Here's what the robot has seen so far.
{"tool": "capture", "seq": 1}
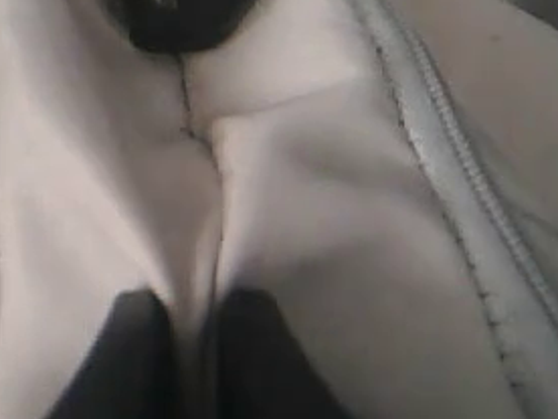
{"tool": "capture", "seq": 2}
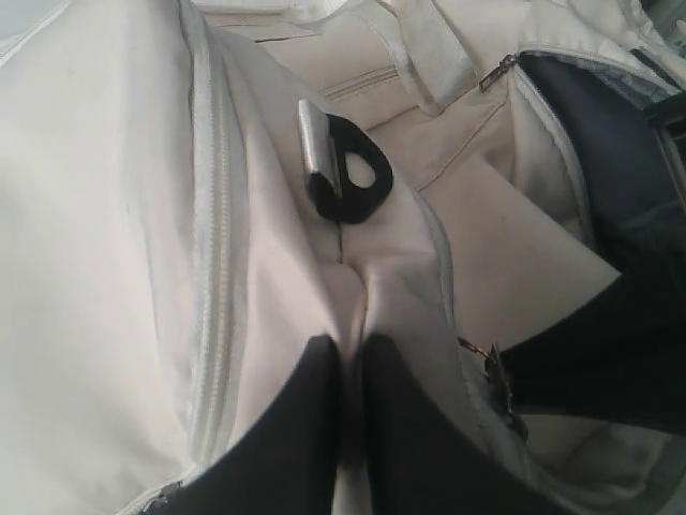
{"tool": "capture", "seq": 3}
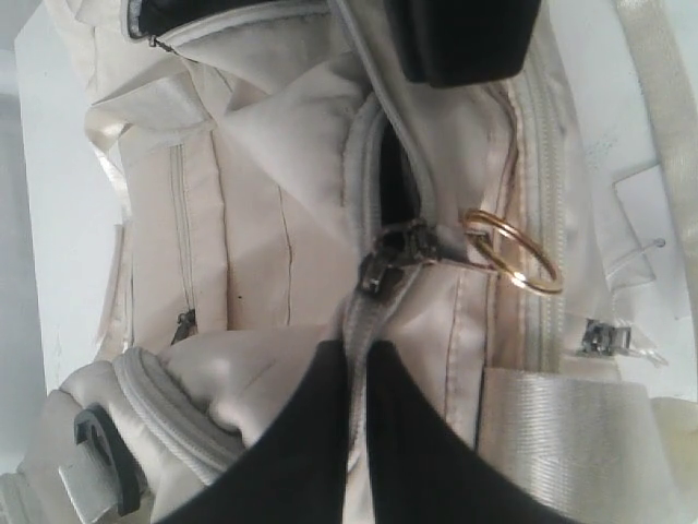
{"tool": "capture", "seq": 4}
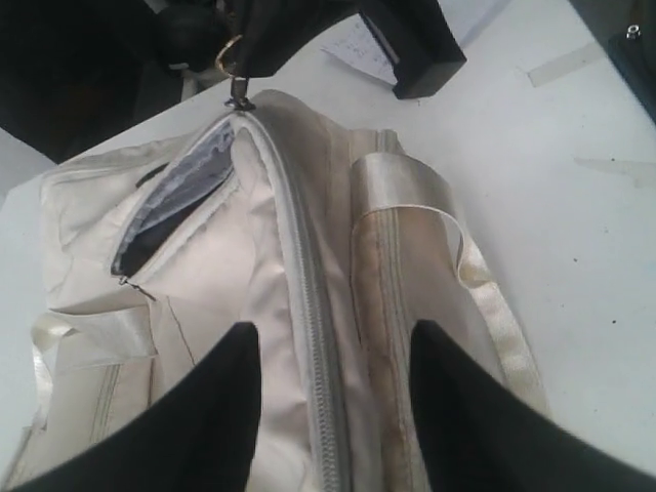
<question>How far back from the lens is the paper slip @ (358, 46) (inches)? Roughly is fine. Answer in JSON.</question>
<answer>{"estimate_in": 20}</answer>
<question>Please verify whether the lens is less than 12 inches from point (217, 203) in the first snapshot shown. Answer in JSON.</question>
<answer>{"estimate": true}</answer>
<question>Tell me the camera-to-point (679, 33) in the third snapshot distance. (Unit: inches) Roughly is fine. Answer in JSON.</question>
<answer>{"estimate_in": 10}</answer>
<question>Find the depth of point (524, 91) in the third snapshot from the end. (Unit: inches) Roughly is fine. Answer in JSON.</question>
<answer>{"estimate_in": 15}</answer>
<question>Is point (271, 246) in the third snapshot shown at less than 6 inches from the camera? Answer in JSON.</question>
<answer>{"estimate": false}</answer>
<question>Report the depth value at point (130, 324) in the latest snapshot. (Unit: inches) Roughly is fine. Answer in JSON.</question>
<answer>{"estimate_in": 16}</answer>
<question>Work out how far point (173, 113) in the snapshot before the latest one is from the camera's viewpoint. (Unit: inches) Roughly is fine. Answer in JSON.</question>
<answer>{"estimate_in": 16}</answer>
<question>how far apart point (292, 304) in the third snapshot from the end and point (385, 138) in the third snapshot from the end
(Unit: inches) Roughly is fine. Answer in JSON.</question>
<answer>{"estimate_in": 13}</answer>
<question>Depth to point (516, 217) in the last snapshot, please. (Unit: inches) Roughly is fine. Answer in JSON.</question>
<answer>{"estimate_in": 13}</answer>
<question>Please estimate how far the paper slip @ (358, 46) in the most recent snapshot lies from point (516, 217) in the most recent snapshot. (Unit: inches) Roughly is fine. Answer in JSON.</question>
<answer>{"estimate_in": 11}</answer>
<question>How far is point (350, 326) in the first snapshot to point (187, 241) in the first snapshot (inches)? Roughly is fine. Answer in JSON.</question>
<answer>{"estimate_in": 1}</answer>
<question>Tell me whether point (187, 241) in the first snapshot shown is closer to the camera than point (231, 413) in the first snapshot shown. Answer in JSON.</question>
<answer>{"estimate": false}</answer>
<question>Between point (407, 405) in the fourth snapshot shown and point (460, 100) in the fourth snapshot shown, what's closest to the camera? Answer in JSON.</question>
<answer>{"estimate": "point (407, 405) in the fourth snapshot shown"}</answer>
